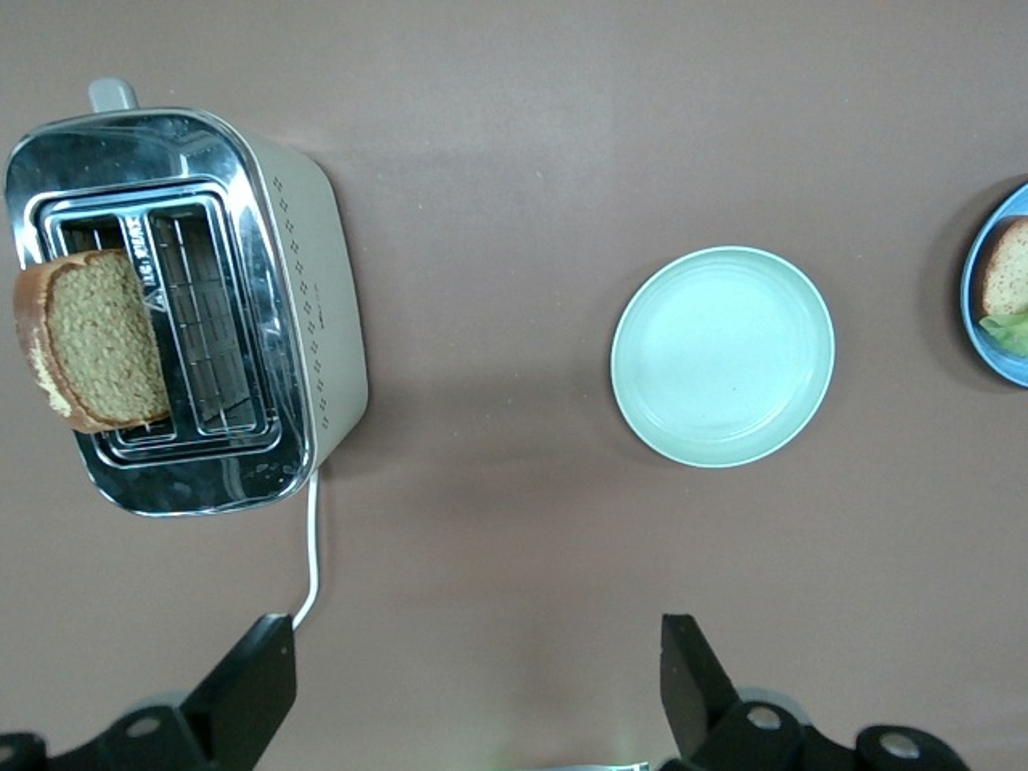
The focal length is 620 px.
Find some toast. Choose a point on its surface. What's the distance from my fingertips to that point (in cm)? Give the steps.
Where the fingertips would meet: at (480, 627), depth ≈ 16.4 cm
Toast: at (101, 338), depth ≈ 36.2 cm
Ahead = object depth − fingertip depth = 36.2 − 16.4 = 19.8 cm
Right of the fingertips ≈ -23.5 cm
Down from the fingertips ≈ -9.4 cm
Total distance = √(ahead² + right² + down²) = √(19.8² + (-23.5)² + (-9.4)²) = 32.1 cm
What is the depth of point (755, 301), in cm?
55.4
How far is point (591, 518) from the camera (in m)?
0.61
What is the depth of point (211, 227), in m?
0.36
